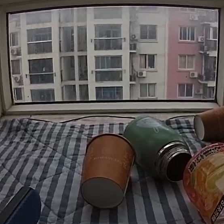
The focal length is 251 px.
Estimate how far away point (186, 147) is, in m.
0.348
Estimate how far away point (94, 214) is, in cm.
28.4
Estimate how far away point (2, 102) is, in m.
0.675
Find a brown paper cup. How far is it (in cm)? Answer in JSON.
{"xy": [107, 170], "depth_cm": 28.7}
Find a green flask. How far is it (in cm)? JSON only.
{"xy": [156, 146], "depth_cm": 34.9}
